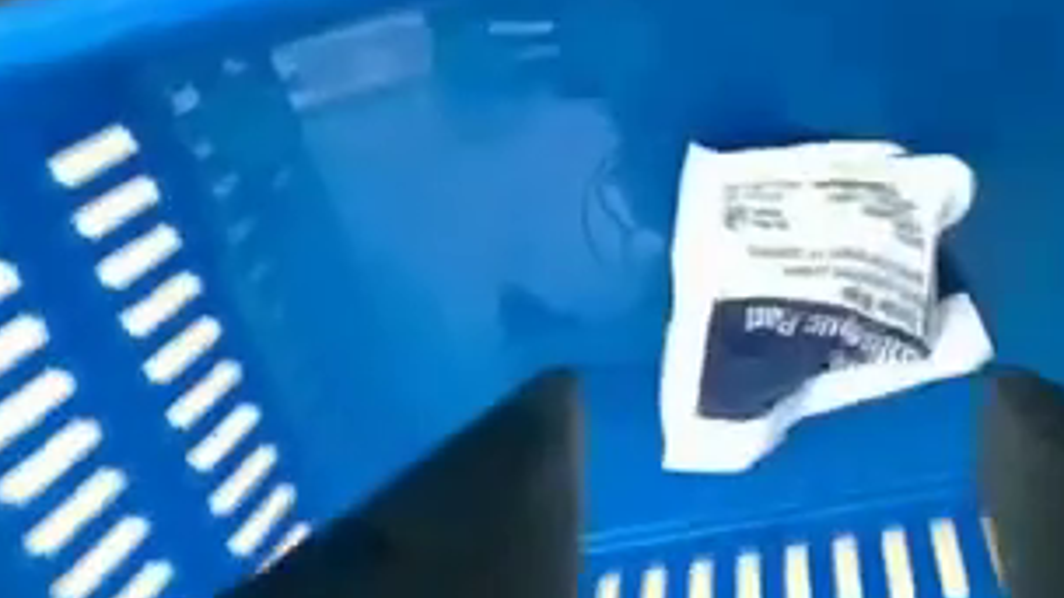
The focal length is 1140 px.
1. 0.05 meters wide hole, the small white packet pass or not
Yes
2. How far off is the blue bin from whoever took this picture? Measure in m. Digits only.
0.143
